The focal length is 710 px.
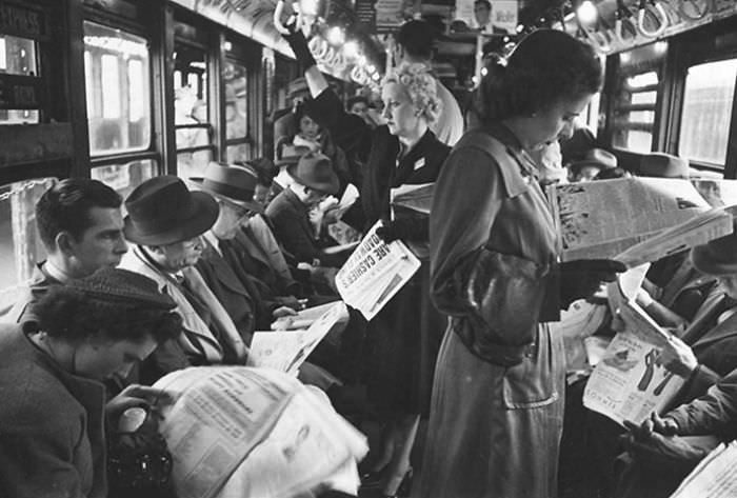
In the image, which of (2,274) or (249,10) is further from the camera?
(249,10)

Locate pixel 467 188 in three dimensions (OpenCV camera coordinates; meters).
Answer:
(0.21, -0.13, 1.52)

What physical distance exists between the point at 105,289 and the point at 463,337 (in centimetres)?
79

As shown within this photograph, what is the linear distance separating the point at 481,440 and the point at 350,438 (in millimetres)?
420

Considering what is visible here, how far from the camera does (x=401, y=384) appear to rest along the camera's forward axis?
294 centimetres

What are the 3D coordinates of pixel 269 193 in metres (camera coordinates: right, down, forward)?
(-0.68, -0.38, 4.86)

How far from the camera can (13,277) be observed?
2.56 m

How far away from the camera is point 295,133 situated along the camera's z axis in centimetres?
632

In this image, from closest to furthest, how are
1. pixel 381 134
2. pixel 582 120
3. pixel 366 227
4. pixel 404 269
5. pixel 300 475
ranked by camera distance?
pixel 300 475 < pixel 404 269 < pixel 381 134 < pixel 366 227 < pixel 582 120

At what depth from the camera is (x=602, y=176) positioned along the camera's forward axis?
4.21 m

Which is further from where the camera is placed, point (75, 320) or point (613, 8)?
point (613, 8)

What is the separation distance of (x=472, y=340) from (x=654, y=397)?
0.86 meters

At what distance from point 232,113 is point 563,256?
5.28 m

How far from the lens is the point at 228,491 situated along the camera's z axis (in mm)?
1275

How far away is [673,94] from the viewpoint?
5.54 m

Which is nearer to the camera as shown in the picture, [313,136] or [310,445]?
[310,445]

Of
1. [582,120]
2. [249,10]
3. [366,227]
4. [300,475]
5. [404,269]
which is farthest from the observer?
[582,120]

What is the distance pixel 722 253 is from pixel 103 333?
1731 millimetres

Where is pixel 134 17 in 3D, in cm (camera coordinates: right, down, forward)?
(-125, -123, 379)

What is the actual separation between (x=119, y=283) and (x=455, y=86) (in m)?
11.1

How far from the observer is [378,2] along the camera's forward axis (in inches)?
303

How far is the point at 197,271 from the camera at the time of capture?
113 inches

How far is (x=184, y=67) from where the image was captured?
499 cm
